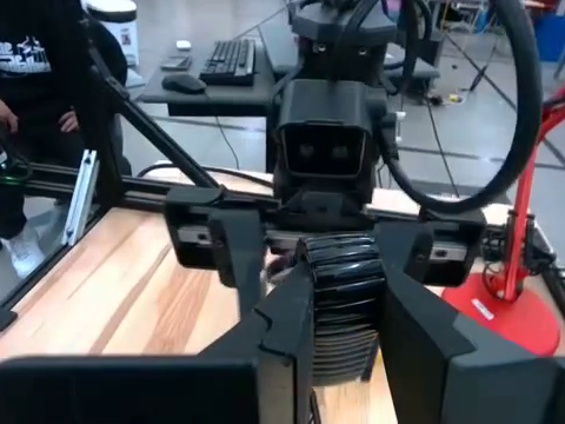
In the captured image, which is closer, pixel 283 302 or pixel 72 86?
pixel 283 302

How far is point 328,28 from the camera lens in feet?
0.715

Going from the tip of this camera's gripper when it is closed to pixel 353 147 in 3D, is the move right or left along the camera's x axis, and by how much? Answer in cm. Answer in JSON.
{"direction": "right", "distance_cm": 2.0}

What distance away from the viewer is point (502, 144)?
3.026 meters

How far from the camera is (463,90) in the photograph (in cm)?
401.6

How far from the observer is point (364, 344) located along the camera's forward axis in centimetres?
10.1

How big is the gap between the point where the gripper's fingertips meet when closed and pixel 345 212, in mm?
114

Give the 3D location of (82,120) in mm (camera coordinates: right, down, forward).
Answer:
(-301, -138, 599)

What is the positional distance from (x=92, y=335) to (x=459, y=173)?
2.633m

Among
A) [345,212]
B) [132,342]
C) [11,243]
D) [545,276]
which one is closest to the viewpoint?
[345,212]

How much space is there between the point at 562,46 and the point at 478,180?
378.5 centimetres

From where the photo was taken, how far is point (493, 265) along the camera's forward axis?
1.663 feet

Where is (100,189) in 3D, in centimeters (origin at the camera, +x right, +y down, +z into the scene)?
(-30.6, -3.9, 66.7)

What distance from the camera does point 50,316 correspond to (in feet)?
1.620

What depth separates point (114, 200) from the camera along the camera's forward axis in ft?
2.255

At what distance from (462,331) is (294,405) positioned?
31mm

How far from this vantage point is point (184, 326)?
48.5 cm

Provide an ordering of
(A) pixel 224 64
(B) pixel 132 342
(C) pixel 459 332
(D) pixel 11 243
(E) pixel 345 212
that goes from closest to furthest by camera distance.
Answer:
1. (C) pixel 459 332
2. (E) pixel 345 212
3. (B) pixel 132 342
4. (A) pixel 224 64
5. (D) pixel 11 243

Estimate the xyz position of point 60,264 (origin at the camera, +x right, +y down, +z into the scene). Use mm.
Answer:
(-318, 76, 571)

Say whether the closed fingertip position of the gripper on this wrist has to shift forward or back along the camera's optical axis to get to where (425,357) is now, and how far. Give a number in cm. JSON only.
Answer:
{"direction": "back", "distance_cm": 4.2}

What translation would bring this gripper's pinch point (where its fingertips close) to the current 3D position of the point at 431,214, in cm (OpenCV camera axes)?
(6.3, -1.7, 9.5)

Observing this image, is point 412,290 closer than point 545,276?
Yes

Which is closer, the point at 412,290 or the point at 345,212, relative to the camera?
the point at 412,290

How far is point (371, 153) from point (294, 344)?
16.2 cm

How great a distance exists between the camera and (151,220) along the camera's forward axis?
2.173ft

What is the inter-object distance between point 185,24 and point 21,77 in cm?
309.6

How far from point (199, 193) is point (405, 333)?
0.559 ft
